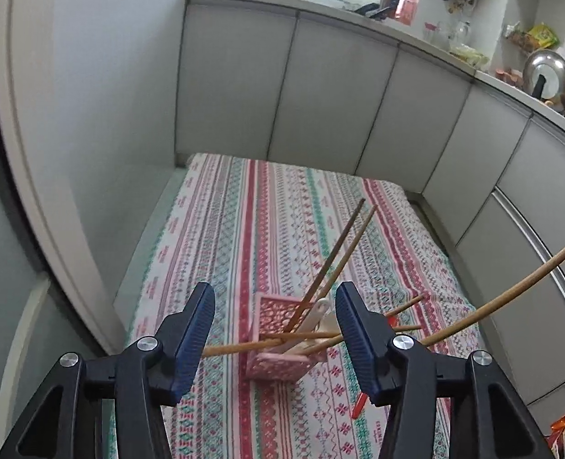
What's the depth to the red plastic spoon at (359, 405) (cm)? The distance from the camera to the red plastic spoon at (359, 405) is 31.6 centimeters.
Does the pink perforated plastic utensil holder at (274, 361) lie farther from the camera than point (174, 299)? no
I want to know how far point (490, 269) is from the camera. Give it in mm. In camera coordinates, point (490, 269) has a depth of 834 millimeters.
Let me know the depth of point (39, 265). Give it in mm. In this image, the depth of point (39, 265) is roughly 204 millimeters.
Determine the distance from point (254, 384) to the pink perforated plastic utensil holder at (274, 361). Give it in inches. From point (254, 384) to the pink perforated plastic utensil holder at (274, 361) it is 3.2 inches.
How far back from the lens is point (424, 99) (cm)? The distance between the lens and point (424, 99) is 99.3 centimeters.
